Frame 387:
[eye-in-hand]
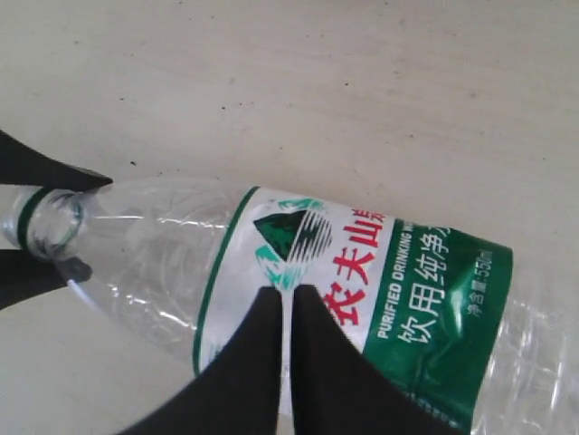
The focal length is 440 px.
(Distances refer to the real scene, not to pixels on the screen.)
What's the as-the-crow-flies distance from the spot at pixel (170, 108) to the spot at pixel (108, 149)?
Around 4.1cm.
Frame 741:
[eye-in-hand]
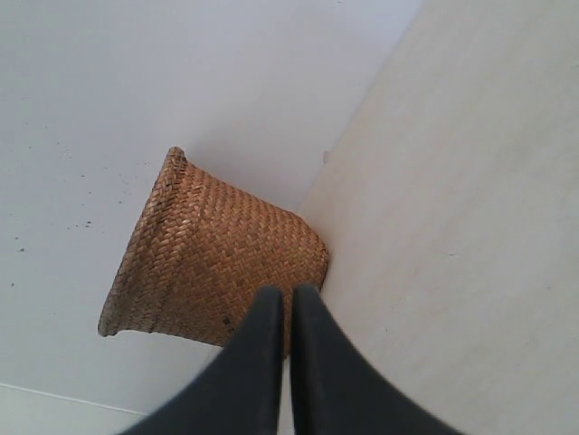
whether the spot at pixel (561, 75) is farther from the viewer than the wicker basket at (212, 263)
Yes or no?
no
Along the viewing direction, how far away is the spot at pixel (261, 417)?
Roughly 6.2cm from the viewpoint.
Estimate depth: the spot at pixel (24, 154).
That's 70.4cm.
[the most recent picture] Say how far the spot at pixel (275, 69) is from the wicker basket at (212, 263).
Just about 29.6cm.
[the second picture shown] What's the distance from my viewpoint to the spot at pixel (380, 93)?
Its depth is about 62.3cm.
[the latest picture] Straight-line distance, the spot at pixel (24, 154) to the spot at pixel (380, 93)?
I get 55.4cm.
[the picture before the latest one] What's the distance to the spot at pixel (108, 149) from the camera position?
Somewhere near 24.1cm.
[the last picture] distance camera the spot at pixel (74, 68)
Approximately 63.1cm.
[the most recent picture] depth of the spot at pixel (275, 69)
Somewhere near 64.2cm.
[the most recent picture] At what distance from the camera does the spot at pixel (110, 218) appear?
Its depth is about 78.4cm.
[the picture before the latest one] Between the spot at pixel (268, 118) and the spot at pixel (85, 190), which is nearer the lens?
That's the spot at pixel (85, 190).
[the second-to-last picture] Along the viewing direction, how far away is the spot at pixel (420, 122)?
Roughly 19.7cm from the viewpoint.
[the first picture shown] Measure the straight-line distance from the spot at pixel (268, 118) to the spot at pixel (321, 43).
4.4cm or so.
